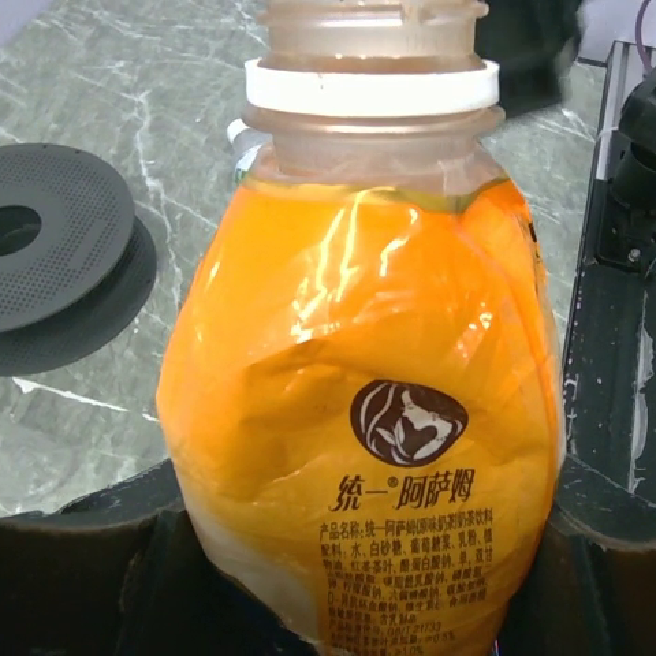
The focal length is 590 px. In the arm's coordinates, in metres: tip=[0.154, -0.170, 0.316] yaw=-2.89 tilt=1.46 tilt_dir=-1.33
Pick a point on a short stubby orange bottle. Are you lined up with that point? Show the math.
Short stubby orange bottle: at (361, 381)
Spot straight below the gripper: (384, 597)
Error right in the image: about -0.005 m
Error up in the image: about -0.038 m (measured parallel to the ground, though from here the point appears above the landing spot)
Image right, in the arm's axes = (cos(yaw), sin(yaw)) = (cos(-2.89), sin(-2.89)) = (-0.969, -0.249)
Image up, in the arm's axes = (-sin(yaw), cos(yaw)) = (0.249, -0.969)
Move = error right * image right + error up * image up = -0.005 * (-0.969, -0.249) + (-0.038) * (0.249, -0.969) = (-0.005, 0.038) m
Goal = tip + move = (0.154, -0.170) + (-0.005, 0.038) = (0.149, -0.132) m
Length of the move = sqrt((-0.005)^2 + 0.038^2) = 0.038 m
Lined up (within 0.02 m)? 0.038 >= 0.02, so no
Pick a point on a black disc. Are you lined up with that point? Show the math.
Black disc: at (47, 345)
Spot straight below the gripper: (384, 597)
Error right in the image: about -0.277 m
Error up in the image: about 0.175 m
Image right, in the arm's axes = (cos(yaw), sin(yaw)) = (cos(-2.89), sin(-2.89)) = (-0.969, -0.249)
Image up, in the arm's axes = (-sin(yaw), cos(yaw)) = (0.249, -0.969)
Move = error right * image right + error up * image up = -0.277 * (-0.969, -0.249) + 0.175 * (0.249, -0.969) = (0.312, -0.101) m
Goal = tip + move = (0.154, -0.170) + (0.312, -0.101) = (0.466, -0.271) m
Length of the move = sqrt(0.312^2 + (-0.101)^2) = 0.328 m
Lined up (within 0.02 m)? 0.328 >= 0.02, so no
